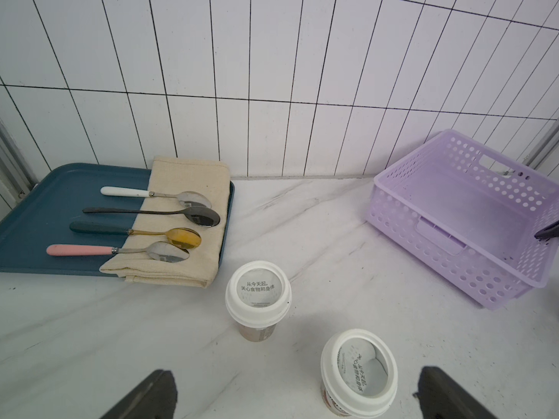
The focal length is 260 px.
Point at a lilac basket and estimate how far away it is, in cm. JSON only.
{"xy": [461, 204], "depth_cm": 56.1}
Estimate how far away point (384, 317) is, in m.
0.361
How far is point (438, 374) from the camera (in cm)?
8.7
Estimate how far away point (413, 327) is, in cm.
35.8
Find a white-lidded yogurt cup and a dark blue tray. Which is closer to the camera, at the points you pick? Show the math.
White-lidded yogurt cup: pixel (357, 362), depth ≈ 24.4 cm
Dark blue tray: pixel (11, 250), depth ≈ 34.3 cm
Depths: 24.4 < 34.3
Answer: white-lidded yogurt cup
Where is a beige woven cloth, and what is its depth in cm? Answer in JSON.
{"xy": [177, 175], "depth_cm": 46.0}
